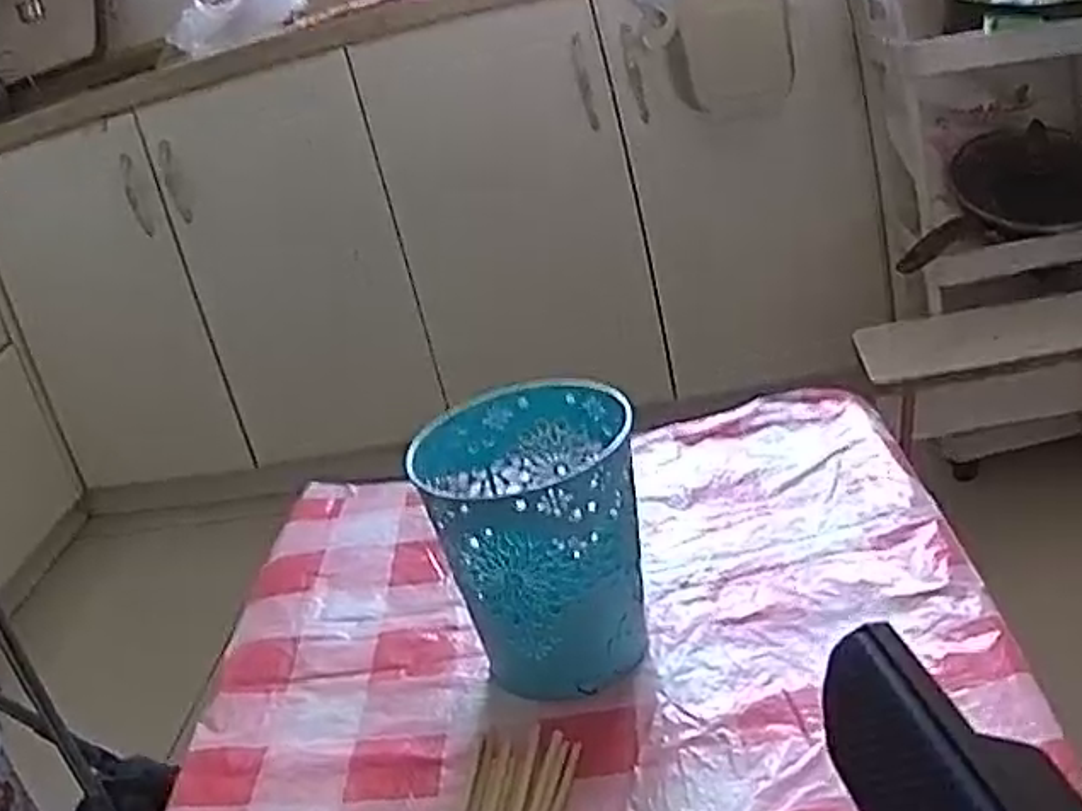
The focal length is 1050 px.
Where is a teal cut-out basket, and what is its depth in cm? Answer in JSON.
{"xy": [541, 520], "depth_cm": 54.5}
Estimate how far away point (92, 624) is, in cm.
165.0
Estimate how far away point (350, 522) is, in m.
0.860
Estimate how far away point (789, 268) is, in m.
1.520
